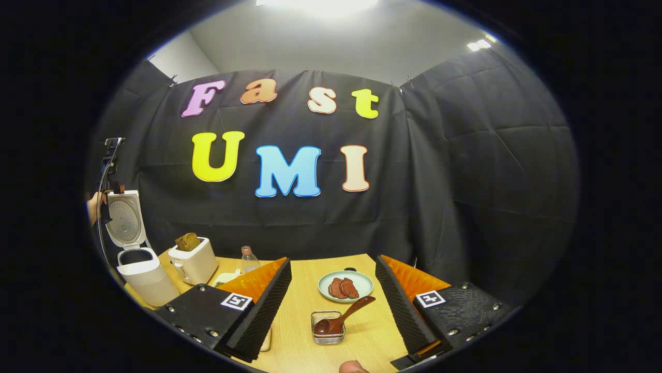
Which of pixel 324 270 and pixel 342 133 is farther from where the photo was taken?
pixel 342 133

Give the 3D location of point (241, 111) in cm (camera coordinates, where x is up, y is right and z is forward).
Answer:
(51.9, -53.8, 77.0)

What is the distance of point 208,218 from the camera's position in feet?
2.355

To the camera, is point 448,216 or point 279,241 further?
point 279,241

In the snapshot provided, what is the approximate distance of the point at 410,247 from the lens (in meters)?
0.830

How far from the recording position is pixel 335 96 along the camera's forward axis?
3.034 ft

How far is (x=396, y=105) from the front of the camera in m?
1.017

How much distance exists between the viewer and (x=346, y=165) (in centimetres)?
92.0

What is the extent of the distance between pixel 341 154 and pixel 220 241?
890 millimetres

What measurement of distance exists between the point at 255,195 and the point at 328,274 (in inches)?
22.08

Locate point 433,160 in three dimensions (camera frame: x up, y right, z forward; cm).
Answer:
(18.5, 57.3, 81.2)

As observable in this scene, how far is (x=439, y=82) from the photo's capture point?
2.287 ft

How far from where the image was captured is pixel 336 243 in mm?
889

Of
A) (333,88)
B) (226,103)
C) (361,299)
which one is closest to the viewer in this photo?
(361,299)

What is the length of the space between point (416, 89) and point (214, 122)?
1.387 meters

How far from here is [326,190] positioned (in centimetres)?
88.7

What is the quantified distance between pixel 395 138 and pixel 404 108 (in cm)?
32.7

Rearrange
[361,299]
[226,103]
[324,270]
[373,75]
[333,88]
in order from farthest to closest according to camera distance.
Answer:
[373,75]
[333,88]
[226,103]
[324,270]
[361,299]

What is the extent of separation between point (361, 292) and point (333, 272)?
160mm

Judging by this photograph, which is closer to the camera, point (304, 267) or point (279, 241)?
point (304, 267)

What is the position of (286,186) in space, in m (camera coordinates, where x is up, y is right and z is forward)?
(0.016, -0.242, 0.838)

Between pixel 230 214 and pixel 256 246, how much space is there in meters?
0.241

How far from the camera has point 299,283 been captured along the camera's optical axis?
1.760 ft
